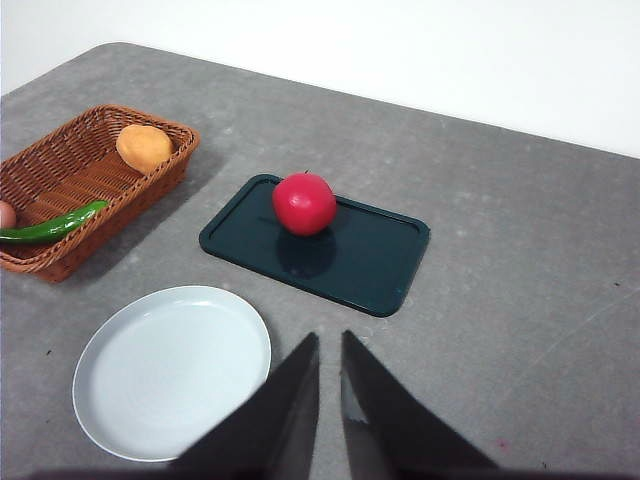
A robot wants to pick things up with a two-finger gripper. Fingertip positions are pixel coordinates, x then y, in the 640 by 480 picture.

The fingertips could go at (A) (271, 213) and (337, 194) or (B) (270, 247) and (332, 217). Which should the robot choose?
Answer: A

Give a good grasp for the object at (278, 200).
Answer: [[267, 205], [340, 203]]

